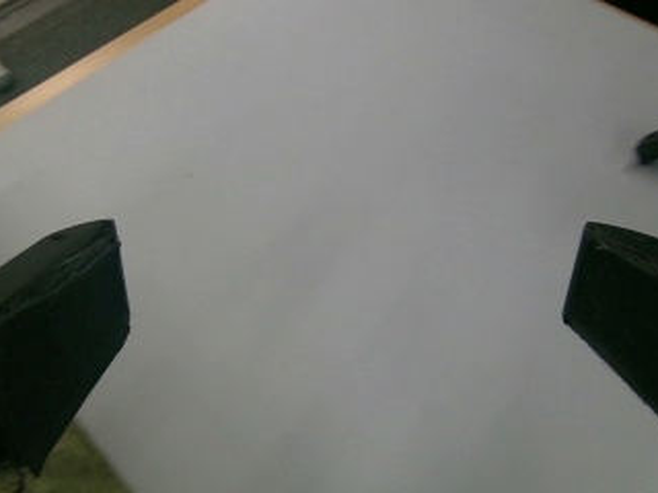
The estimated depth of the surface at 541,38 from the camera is 0.36m.
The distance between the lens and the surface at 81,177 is 0.29m.
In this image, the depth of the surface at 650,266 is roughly 0.07m.
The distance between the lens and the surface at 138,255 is 0.27m.
